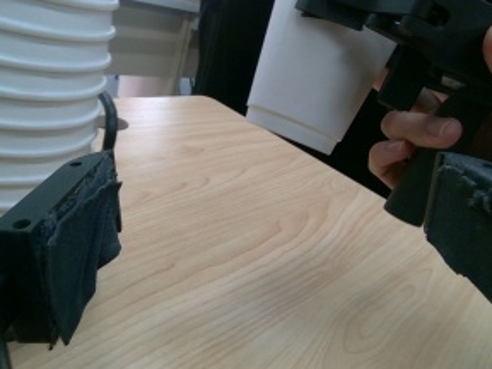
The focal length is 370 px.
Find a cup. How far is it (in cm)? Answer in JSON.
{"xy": [322, 60], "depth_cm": 20.3}
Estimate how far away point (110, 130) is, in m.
0.20
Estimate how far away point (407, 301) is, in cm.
32.6
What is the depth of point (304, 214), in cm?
41.6
